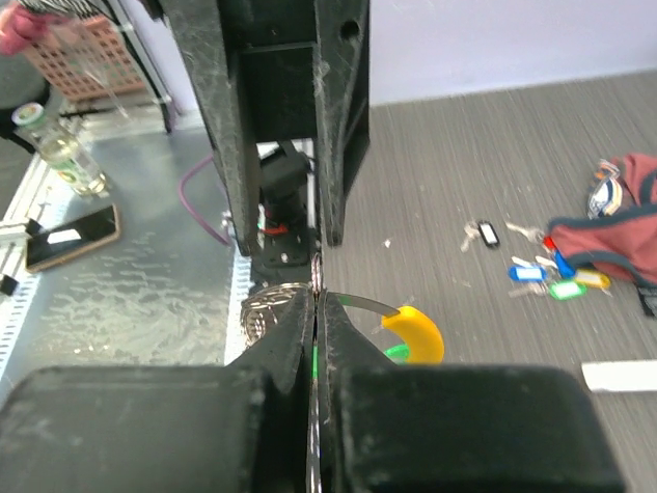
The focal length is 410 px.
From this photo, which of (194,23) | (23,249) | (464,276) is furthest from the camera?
(23,249)

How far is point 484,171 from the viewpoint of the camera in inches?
26.46

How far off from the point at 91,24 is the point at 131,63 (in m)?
0.091

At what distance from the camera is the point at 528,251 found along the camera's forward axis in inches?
22.89

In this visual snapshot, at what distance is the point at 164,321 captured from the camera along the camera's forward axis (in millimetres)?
590

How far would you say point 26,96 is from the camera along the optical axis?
1266mm

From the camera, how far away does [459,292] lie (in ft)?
1.839

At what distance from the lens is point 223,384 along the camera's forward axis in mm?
34

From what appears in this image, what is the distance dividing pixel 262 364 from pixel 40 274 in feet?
2.461

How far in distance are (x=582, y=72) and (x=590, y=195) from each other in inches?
14.03

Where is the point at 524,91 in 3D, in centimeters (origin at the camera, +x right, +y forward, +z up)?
(36.7, 76.5, 28.9)

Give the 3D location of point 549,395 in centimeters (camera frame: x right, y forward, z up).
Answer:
(1.8, 3.3, -1.2)

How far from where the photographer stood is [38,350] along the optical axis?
589mm

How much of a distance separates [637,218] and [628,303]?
0.110 m

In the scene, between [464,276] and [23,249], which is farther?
[23,249]

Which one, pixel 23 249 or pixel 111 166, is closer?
pixel 23 249

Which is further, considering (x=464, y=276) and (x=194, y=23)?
(x=464, y=276)

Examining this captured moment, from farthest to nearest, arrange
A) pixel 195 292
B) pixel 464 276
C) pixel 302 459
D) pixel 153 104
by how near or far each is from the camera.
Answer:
pixel 153 104 → pixel 195 292 → pixel 464 276 → pixel 302 459

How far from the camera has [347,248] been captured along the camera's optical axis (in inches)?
24.51

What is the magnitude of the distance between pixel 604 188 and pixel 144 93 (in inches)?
34.55

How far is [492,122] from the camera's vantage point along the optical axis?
731mm

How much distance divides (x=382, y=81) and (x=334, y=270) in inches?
17.19

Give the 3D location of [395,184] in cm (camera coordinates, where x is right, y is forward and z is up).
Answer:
(11.2, 68.0, 10.3)
